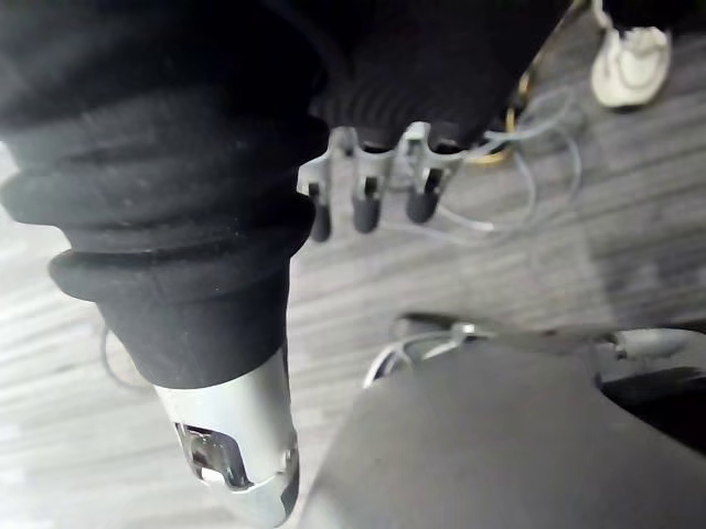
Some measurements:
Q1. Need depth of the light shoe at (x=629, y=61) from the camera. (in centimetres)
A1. Maybe 49.1 centimetres.

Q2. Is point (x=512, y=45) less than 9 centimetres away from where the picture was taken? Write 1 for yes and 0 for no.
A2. 1

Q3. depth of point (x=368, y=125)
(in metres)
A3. Roughly 0.074 metres from the viewpoint.

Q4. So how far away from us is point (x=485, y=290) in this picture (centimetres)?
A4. Point (x=485, y=290) sits about 52.9 centimetres away.

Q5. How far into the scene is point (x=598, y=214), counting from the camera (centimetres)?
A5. Close to 51.0 centimetres.

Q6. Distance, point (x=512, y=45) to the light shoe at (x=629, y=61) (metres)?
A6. My estimate is 0.648 metres.

